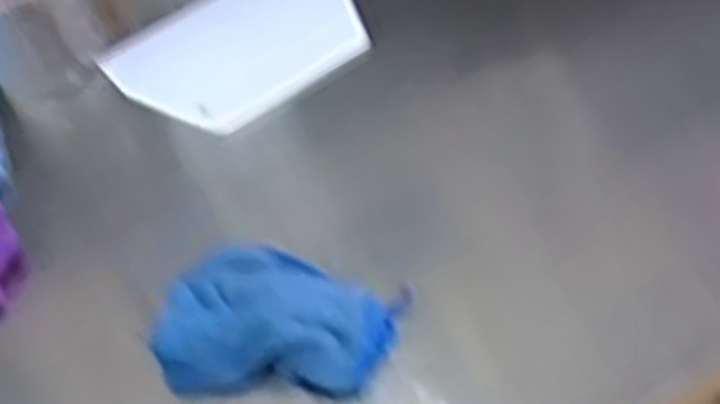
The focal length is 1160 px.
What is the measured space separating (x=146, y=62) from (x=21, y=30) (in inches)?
3.53

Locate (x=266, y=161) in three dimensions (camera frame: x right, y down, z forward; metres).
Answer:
(-0.107, -0.047, 1.372)

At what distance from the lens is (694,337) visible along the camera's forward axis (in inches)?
59.70

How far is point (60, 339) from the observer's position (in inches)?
53.68

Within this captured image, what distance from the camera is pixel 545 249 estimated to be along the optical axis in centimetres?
149.1

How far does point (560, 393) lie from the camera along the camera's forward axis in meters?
1.562

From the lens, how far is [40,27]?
0.877 meters

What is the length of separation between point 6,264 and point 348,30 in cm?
29.8

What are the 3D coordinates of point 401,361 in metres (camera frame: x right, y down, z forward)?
(0.055, 0.210, 1.526)

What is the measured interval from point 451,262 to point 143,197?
39.2 cm

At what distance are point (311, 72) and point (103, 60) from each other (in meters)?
0.158

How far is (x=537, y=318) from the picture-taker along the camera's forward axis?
1.522 metres

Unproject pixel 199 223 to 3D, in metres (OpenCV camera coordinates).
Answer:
(-0.183, 0.025, 1.366)

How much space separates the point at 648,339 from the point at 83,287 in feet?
2.371

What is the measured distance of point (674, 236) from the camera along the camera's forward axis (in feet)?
4.893

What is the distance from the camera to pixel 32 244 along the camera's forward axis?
1337mm

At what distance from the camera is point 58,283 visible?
4.413 feet

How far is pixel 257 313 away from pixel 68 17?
0.315 meters
